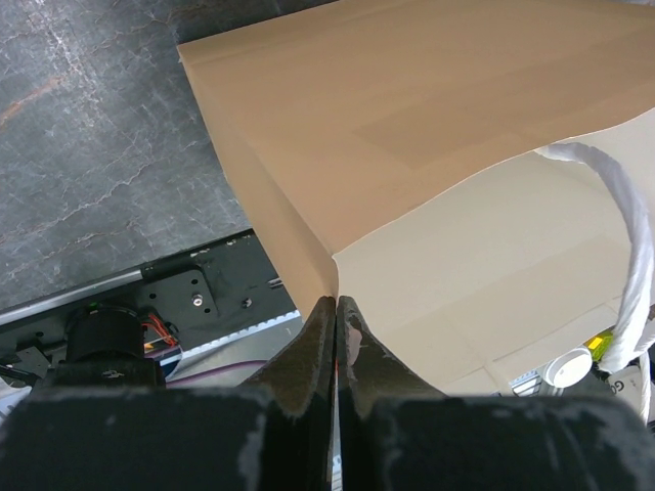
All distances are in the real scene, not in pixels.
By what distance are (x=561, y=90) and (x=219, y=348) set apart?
1.402 feet

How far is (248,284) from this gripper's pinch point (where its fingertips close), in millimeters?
324

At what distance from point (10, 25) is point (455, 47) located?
0.906 ft

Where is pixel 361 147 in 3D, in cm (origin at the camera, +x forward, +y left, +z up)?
(15.9, -1.3, 3.5)

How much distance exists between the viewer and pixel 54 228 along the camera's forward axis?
36.5cm

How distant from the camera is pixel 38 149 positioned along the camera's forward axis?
0.329 metres

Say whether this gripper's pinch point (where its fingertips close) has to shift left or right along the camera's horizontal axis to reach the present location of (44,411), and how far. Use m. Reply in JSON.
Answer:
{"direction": "left", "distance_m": 0.024}

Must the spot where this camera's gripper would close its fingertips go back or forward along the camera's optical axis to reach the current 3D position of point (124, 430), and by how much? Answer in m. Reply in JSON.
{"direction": "back", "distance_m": 0.117}

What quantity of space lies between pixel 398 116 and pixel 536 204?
17.4cm

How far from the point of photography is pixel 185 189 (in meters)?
0.386

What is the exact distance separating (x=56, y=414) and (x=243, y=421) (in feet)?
0.045

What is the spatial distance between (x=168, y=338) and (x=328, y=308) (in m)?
0.376

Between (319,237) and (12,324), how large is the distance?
1.275 feet

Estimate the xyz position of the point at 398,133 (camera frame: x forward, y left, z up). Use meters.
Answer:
(0.163, -0.026, 0.041)

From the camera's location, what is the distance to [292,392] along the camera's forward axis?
0.073 m

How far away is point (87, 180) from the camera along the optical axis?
35.3 centimetres

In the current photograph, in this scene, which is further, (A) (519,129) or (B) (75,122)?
(B) (75,122)

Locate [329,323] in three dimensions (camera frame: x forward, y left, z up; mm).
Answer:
(115, -1, -20)

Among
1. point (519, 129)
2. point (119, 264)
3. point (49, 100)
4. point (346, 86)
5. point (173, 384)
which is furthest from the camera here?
point (173, 384)

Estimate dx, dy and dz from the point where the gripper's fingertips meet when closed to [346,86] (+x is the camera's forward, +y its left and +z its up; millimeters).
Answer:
(56, -6, 93)

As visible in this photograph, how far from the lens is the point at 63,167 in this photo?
1.122ft

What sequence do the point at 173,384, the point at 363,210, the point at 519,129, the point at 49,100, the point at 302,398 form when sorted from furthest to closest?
the point at 173,384, the point at 49,100, the point at 519,129, the point at 363,210, the point at 302,398

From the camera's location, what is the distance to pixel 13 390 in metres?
0.432

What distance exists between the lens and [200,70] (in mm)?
259

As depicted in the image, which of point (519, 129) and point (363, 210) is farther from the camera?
point (519, 129)

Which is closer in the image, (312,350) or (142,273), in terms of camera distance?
(312,350)

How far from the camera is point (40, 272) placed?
15.00 inches
